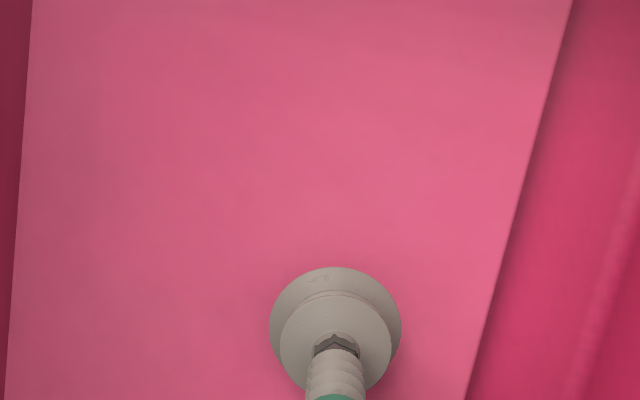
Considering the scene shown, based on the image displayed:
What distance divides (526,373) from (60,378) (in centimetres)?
16.6

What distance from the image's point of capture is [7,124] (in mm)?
176

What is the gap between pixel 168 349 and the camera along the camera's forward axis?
180 millimetres

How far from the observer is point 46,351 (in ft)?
0.592

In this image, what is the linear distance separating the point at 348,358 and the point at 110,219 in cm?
8.8

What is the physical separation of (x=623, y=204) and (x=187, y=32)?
0.504 ft

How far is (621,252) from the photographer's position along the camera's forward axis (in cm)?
17.9

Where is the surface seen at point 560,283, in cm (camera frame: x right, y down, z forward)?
(8.5, 2.9, 18.4)

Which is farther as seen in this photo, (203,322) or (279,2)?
(203,322)

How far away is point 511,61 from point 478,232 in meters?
0.054

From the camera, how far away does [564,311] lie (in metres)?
0.186

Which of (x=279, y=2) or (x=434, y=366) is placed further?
(x=434, y=366)

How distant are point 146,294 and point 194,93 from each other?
0.069m

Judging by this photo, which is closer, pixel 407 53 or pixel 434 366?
pixel 407 53

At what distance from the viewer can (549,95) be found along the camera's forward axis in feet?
0.562

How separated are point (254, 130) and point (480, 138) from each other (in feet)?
0.232

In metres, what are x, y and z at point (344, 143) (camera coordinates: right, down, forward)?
(0.008, -0.018, 0.164)

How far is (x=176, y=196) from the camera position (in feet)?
0.553

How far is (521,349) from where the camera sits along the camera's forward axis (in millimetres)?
190

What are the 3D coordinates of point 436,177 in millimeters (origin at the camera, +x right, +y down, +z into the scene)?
(37, -7, 166)

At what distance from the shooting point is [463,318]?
17.6 cm
